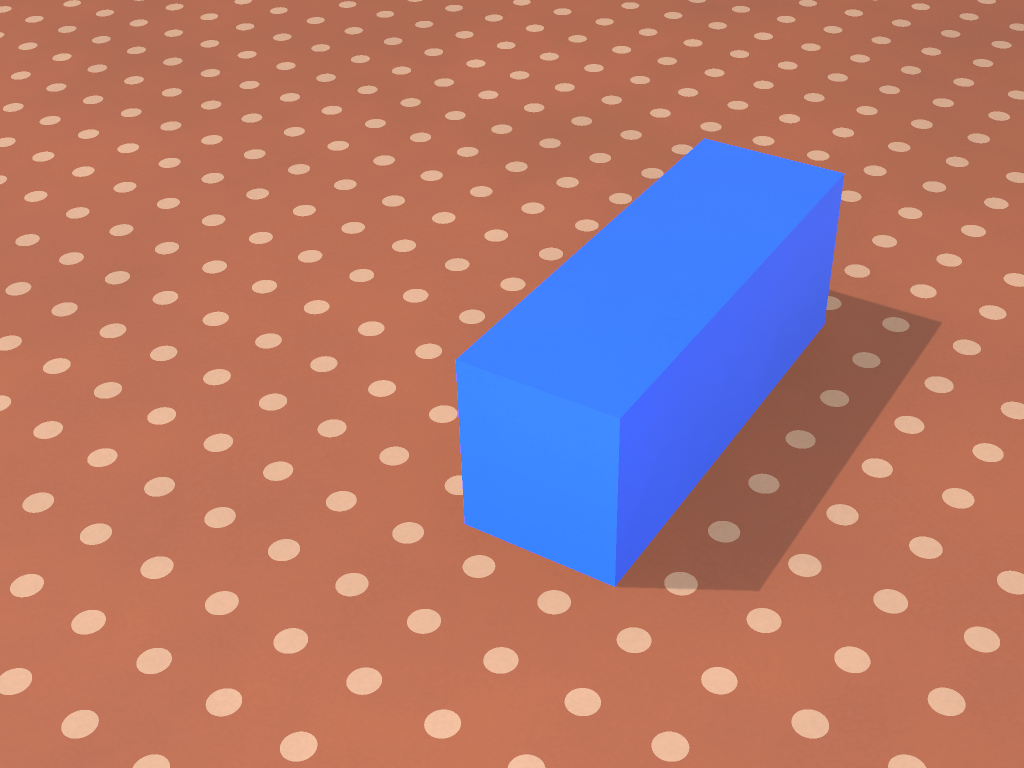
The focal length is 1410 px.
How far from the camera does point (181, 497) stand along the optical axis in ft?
0.847

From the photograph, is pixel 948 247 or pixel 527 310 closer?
pixel 527 310

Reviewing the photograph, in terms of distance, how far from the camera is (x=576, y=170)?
35.6cm

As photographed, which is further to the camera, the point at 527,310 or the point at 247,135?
the point at 247,135

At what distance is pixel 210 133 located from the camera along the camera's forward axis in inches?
14.87

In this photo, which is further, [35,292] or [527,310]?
[35,292]

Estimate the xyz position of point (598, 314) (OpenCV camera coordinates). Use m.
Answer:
(0.015, -0.012, 0.239)

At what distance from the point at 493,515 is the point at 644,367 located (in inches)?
1.57

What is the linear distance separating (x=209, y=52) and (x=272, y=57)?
2.0 cm

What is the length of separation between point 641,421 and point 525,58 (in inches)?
8.47

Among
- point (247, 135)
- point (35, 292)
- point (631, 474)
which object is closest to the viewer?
point (631, 474)

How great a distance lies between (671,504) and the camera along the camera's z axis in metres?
0.249

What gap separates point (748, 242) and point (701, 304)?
2.3 centimetres

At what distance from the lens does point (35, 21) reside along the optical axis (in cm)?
44.4

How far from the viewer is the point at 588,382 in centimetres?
22.3

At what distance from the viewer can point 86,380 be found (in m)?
0.288

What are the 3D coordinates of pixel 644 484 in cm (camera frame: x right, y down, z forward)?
(2.2, 1.7, 23.4)

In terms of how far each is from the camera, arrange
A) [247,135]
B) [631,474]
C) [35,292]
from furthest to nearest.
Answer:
1. [247,135]
2. [35,292]
3. [631,474]

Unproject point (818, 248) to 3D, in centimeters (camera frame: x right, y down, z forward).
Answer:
(6.0, -2.7, 27.8)

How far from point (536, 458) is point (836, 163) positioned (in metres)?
0.163

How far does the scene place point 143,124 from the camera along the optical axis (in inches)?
15.08

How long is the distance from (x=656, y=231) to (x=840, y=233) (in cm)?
8.5

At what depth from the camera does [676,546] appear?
245 mm
